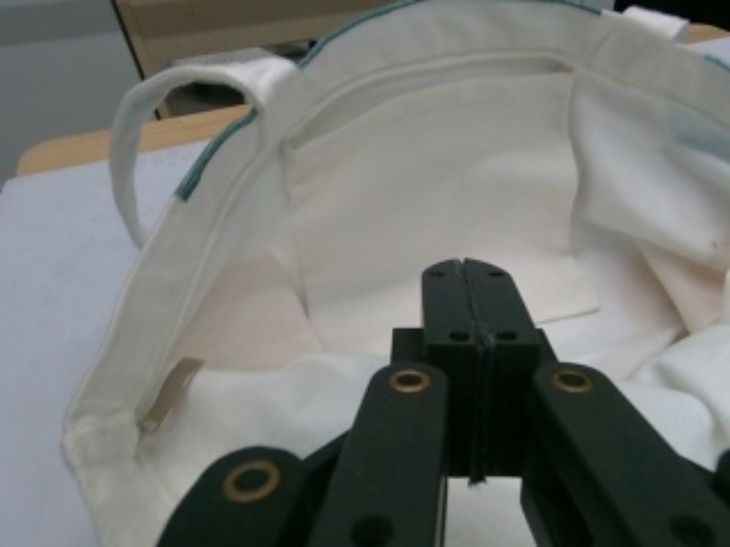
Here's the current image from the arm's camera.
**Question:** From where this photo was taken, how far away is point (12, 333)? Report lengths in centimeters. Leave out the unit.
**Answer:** 27.1

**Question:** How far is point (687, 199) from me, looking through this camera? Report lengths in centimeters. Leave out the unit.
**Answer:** 21.3

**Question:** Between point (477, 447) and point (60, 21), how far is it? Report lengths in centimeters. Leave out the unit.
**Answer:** 143.2

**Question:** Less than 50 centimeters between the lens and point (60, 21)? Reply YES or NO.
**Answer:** NO

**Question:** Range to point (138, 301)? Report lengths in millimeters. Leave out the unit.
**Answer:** 170

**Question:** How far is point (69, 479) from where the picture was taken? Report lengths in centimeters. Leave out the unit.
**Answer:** 21.0

